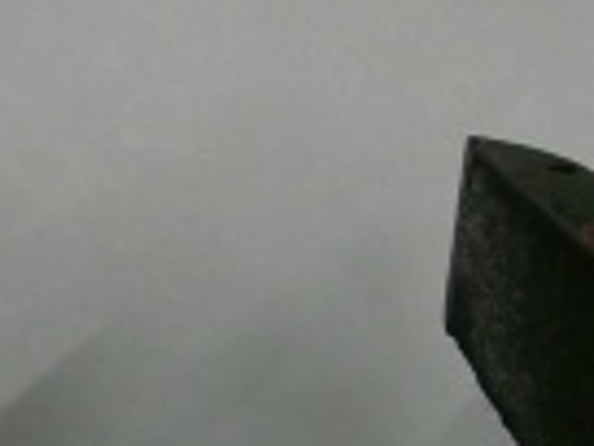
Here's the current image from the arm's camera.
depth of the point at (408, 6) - 22.3 cm
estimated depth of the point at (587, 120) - 21.2 cm
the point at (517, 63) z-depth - 21.8 cm
